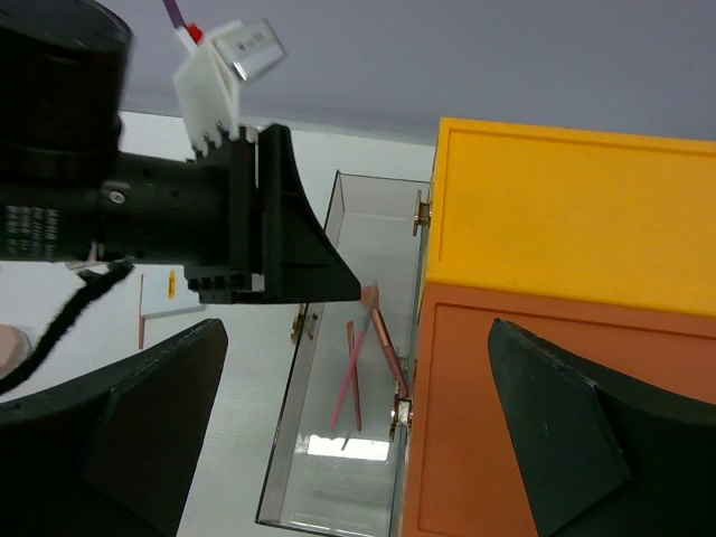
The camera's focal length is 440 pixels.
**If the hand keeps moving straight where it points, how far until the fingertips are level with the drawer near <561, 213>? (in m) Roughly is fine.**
0.16

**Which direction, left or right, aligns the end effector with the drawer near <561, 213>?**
right

